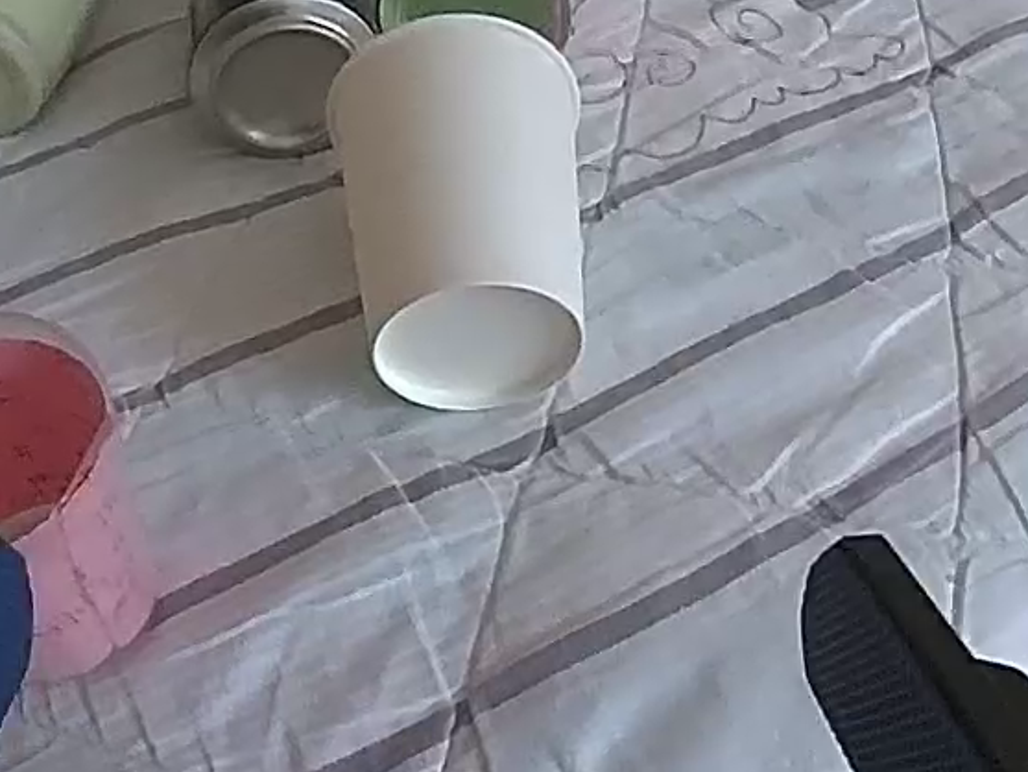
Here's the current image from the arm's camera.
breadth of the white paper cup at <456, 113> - 6 cm
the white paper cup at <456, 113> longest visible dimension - 10 cm
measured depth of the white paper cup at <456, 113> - 29 cm
